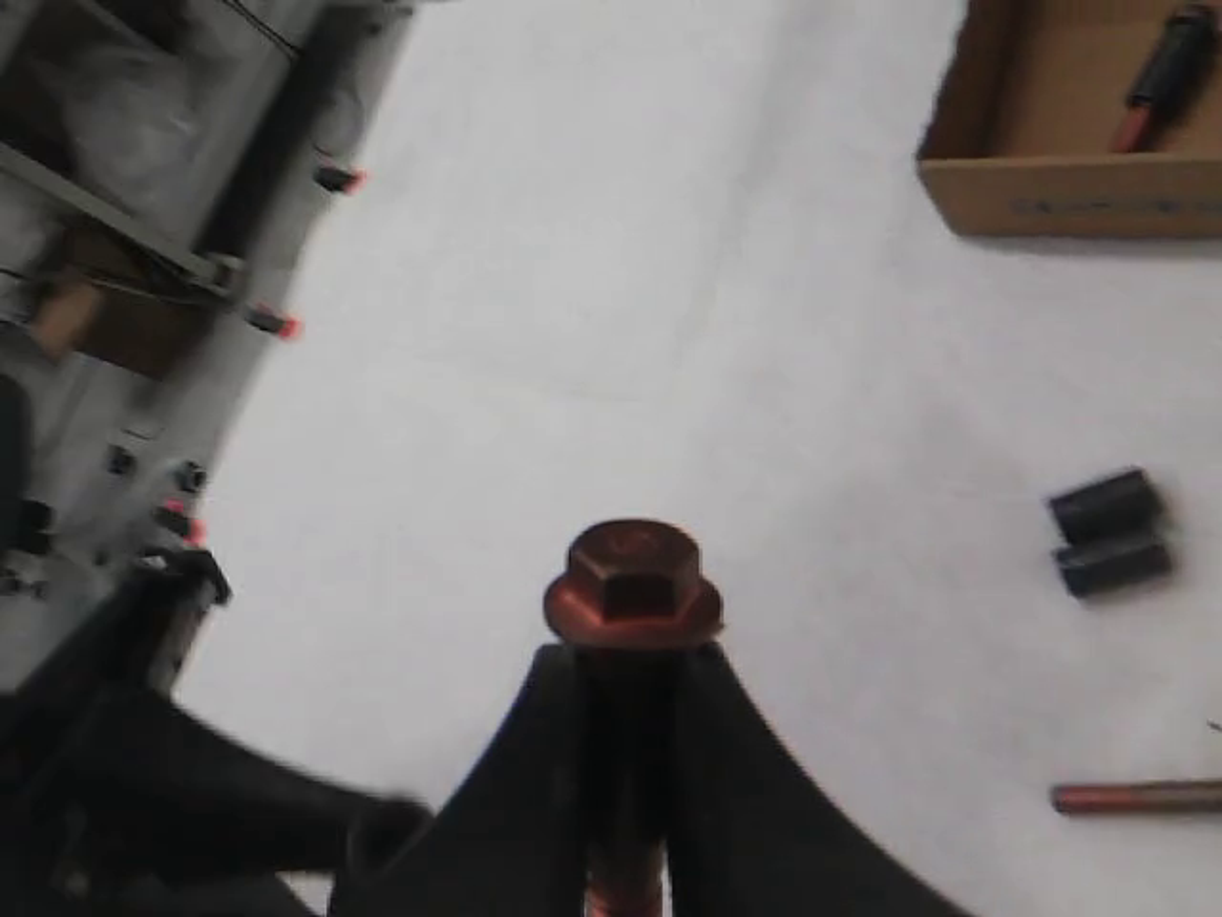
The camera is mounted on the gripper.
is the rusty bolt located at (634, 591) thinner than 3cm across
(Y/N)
Y
